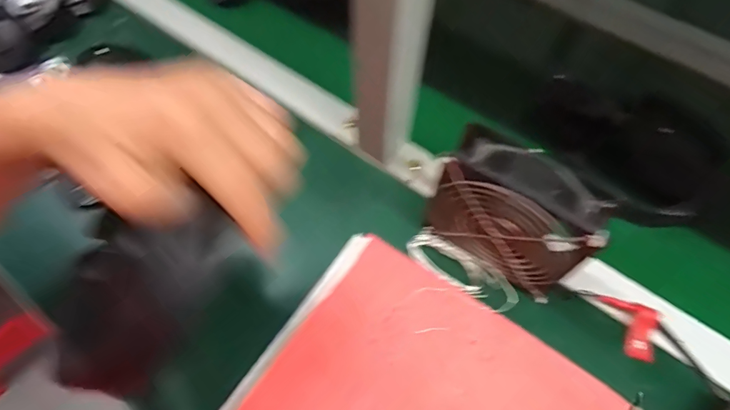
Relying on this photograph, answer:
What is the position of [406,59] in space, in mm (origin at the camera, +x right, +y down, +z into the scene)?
(33, -115, 343)

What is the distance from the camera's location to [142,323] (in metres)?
0.373

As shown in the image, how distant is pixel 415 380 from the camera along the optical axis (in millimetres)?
330

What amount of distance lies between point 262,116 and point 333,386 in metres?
0.219

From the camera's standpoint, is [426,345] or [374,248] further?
[374,248]

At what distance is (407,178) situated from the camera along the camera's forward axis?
0.432m

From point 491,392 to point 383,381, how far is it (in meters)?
0.081

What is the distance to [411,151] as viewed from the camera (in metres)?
0.463

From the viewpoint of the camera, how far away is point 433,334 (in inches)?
13.61

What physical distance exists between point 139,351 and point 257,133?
27.9 centimetres

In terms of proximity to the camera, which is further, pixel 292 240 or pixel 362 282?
pixel 292 240

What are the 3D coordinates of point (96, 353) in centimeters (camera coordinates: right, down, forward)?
(-22.0, 12.2, 35.5)

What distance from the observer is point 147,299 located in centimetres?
37.3

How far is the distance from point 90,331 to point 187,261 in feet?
0.295

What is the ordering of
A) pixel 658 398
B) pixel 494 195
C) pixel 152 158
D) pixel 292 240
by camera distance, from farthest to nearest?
pixel 292 240 → pixel 658 398 → pixel 494 195 → pixel 152 158

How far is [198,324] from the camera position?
0.403 metres

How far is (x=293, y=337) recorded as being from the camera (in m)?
0.346

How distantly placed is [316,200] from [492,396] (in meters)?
0.295

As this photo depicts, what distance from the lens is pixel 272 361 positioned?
1.121ft

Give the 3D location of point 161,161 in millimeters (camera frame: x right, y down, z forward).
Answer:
(-87, -19, 184)

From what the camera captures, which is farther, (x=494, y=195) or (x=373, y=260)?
(x=373, y=260)

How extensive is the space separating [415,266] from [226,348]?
0.682 feet

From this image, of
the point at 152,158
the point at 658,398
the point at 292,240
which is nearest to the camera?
the point at 152,158
